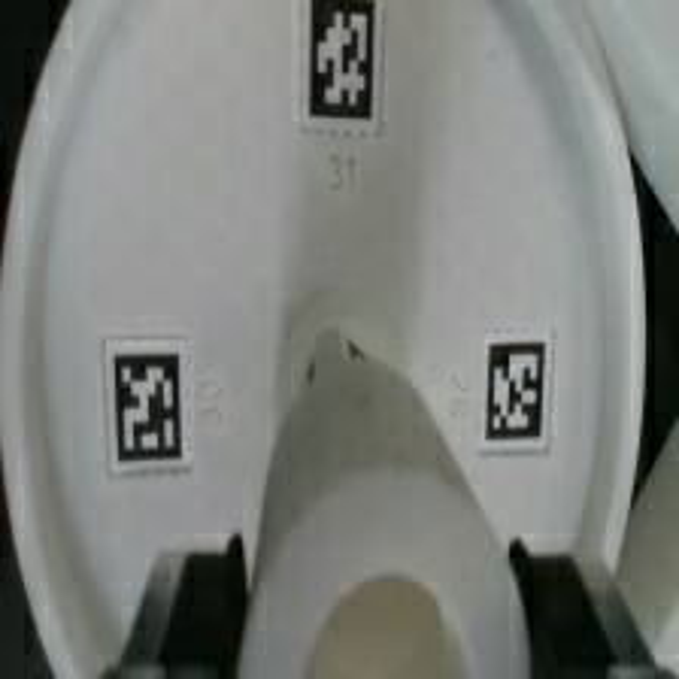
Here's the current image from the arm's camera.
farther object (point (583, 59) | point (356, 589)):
point (583, 59)
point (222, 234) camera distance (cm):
14.4
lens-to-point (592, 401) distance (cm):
15.8
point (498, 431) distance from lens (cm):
15.9
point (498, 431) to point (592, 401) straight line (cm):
3.1
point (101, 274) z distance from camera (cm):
14.3
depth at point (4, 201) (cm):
14.4
